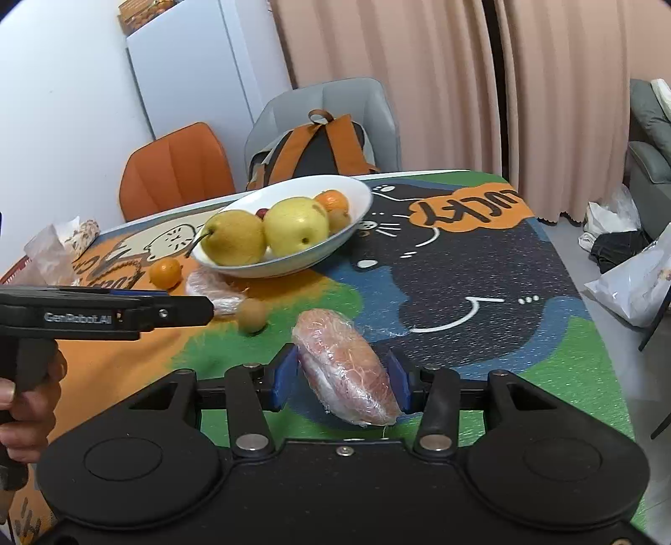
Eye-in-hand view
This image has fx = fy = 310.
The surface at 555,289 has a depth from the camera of 21.5 centimetres.
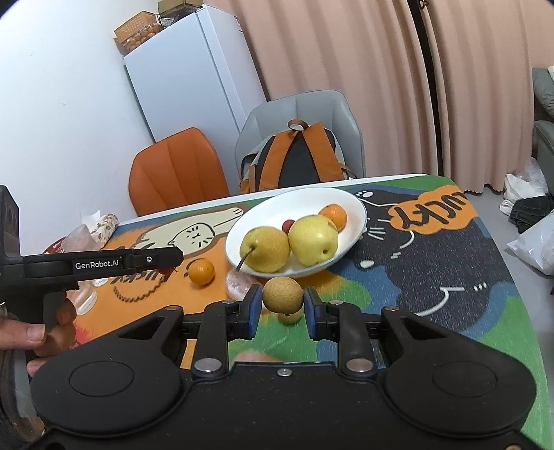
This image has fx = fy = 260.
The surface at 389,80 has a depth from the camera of 123.9 centimetres.
